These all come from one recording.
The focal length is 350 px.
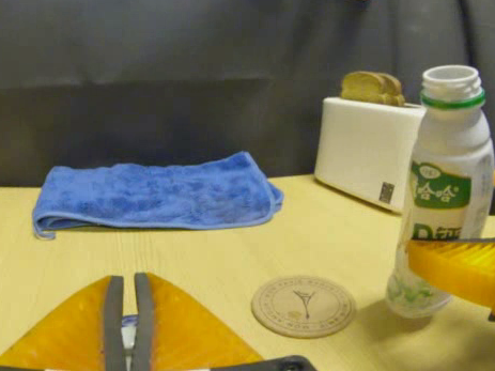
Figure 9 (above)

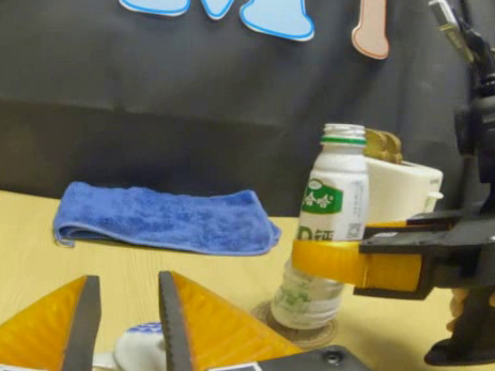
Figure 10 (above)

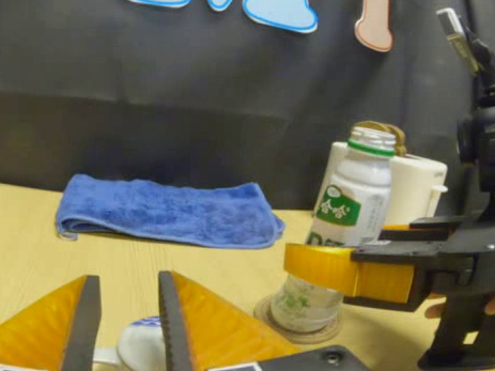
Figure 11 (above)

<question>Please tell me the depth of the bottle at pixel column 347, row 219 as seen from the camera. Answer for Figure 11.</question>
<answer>around 262 millimeters</answer>
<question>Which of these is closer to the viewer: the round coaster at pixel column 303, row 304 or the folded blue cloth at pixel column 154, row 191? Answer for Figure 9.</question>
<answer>the round coaster</answer>
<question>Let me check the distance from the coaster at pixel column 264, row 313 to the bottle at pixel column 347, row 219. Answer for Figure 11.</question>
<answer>around 155 millimeters</answer>
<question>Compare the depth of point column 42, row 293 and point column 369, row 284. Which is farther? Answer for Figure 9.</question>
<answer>point column 369, row 284</answer>
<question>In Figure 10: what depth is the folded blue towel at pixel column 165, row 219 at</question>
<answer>around 506 millimeters</answer>
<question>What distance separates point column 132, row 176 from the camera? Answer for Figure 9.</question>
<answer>around 505 millimeters</answer>
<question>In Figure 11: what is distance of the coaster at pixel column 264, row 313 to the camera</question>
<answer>around 343 millimeters</answer>
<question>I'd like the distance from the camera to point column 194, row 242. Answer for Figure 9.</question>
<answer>around 413 millimeters</answer>
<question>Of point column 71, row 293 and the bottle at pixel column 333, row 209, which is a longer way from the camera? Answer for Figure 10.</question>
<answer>the bottle at pixel column 333, row 209</answer>
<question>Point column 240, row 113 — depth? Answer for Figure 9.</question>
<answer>around 593 millimeters</answer>
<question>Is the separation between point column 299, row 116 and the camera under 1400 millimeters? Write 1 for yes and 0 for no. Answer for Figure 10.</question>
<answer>1</answer>
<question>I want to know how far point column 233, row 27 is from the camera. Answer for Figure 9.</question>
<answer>around 530 millimeters</answer>
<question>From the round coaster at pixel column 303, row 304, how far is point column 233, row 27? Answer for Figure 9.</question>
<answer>around 489 millimeters</answer>
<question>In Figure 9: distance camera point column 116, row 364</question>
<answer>around 81 millimeters</answer>
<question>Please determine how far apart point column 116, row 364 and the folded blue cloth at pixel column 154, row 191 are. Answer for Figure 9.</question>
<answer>around 406 millimeters</answer>
